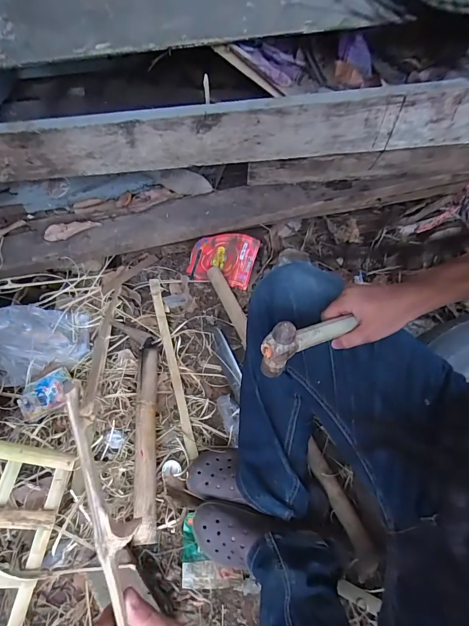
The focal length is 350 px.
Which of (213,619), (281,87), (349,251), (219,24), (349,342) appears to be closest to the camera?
(349,342)

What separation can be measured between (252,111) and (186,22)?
0.20 metres

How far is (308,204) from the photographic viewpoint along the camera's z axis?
996 millimetres

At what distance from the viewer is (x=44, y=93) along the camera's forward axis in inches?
44.63

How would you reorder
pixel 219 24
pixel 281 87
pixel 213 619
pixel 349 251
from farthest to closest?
pixel 349 251
pixel 281 87
pixel 219 24
pixel 213 619

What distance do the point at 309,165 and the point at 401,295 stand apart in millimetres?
579

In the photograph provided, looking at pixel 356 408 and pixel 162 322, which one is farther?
pixel 162 322

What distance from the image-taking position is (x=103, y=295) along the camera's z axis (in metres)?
0.93

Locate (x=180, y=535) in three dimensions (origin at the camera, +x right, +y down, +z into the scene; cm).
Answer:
(-11.0, 44.8, 64.7)

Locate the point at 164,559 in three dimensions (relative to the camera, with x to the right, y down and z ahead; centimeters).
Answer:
(-13.8, 48.2, 61.8)

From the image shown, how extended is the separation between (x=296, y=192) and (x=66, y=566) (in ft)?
3.29

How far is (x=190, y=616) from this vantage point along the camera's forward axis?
567 mm

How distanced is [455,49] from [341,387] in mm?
1048

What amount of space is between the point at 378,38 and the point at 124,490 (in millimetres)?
1162

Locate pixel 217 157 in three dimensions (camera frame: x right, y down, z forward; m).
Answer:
(-0.047, -0.329, 0.830)

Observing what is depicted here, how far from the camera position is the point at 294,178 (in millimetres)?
1003

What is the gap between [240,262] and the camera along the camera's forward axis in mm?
987

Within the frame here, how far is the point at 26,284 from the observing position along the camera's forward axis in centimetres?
92.1

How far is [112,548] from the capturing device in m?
0.21

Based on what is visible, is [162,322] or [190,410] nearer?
[190,410]

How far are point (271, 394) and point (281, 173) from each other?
622 mm

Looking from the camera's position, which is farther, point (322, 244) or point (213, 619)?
point (322, 244)

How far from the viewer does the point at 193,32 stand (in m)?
0.74
